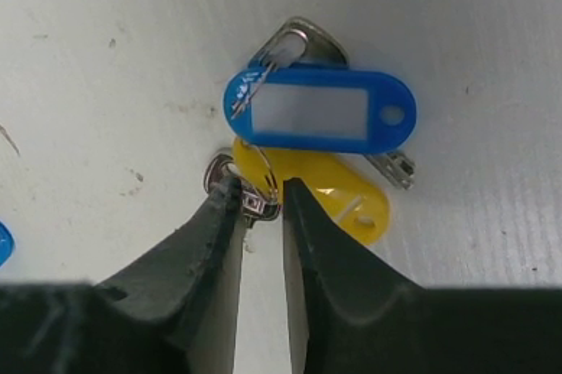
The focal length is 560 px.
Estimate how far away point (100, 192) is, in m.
0.20
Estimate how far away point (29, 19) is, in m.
0.17
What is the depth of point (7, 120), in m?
0.20
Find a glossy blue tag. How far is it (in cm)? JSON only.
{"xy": [328, 110], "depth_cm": 14.0}
